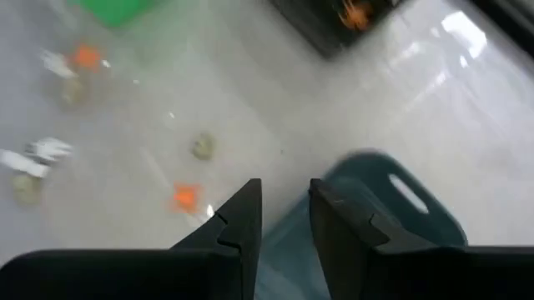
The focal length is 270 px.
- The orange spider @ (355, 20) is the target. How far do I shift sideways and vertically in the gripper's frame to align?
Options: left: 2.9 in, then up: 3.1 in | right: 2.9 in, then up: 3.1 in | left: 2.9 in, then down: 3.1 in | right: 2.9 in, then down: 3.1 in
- right: 2.9 in, then up: 3.1 in
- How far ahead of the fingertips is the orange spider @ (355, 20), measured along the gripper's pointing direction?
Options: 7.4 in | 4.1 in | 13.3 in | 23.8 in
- 7.4 in
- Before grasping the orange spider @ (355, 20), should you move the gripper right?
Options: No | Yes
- Yes
